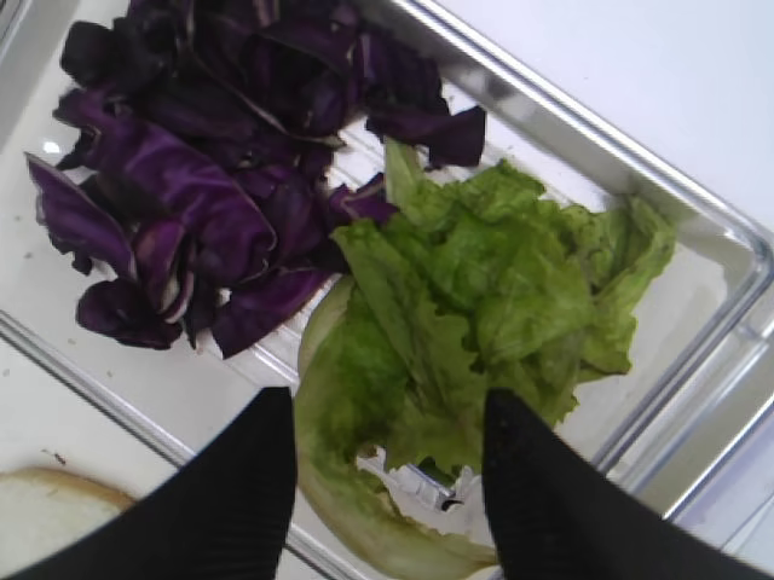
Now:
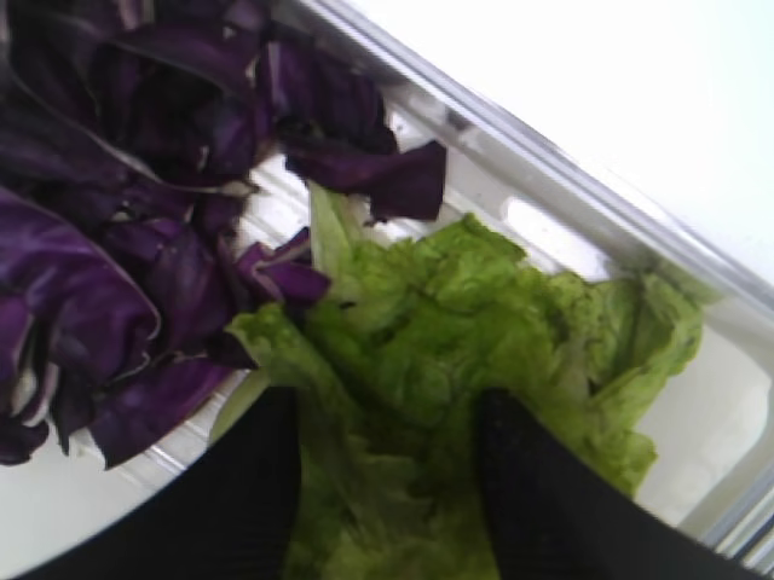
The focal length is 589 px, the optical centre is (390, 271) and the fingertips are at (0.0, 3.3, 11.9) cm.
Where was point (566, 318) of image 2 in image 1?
[575, 238]
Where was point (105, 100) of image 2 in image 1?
[250, 75]
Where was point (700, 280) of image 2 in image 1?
[673, 200]
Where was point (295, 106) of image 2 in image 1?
[379, 80]
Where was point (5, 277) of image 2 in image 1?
[167, 204]
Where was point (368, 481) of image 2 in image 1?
[432, 337]
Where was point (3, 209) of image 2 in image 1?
[172, 151]
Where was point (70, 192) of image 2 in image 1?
[209, 145]
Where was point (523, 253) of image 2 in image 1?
[543, 188]
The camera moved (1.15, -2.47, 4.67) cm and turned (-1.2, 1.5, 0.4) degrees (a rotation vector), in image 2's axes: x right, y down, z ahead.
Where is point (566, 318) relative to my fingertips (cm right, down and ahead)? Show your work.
In image 1: (575, 238)
Lens distortion: small
Corrected for the turn = (575, 238) rotated by (1.2, -1.5, -0.4) degrees = (558, 225)
Shift in y = 225 - 318 = -93 px
Pixels from centre = 225 - 271 = -46 px
Depth = (focal length · move down - pixels from centre · move ahead) / shift = (589 · (-2.47) - (-46) · 4.67) / (-93) = (-1454.83 - (-214.82)) / (-93) = -1240.01 / (-93) = 13.3 cm
Right of the camera = (x - centre x) · depth / focal length = (566 - 390) · 13.3 / 589 = 4.0 cm
Down from the camera = (y - centre y) · depth / focal length = (318 - 271) · 13.3 / 589 = 1.1 cm
Offset = (right, down, depth) - fingertips = (4.0, 1.1, 13.3) - (0.0, 3.3, 11.9) = (4.0, -2.2, 1.4) cm
If I closed now, would that point be between the fingertips? no
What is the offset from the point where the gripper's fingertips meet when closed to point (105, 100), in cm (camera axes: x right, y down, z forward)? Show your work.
In image 1: (250, 75)
Lens distortion: small
Corrected for the turn = (250, 75) rotated by (1.2, -1.5, -0.4) degrees = (231, 61)
Shift in x = 231 - 105 = 126 px
Pixels from centre = 231 - 390 = -159 px
Depth = (focal length · move right - pixels from centre · move ahead) / shift = (589 · 1.15 - (-159) · 4.67) / 126 = (677.35 - (-742.53)) / 126 = 1419.88 / 126 = 11.3 cm
Right of the camera = (x - centre x) · depth / focal length = (105 - 390) · 11.3 / 589 = -5.5 cm
Down from the camera = (y - centre y) · depth / focal length = (100 - 271) · 11.3 / 589 = -3.3 cm
Offset = (right, down, depth) - fingertips = (-5.5, -3.3, 11.3) - (0.0, 3.3, 11.9) = (-5.5, -6.6, -0.6) cm
If I closed now, would that point be between the fingertips? no
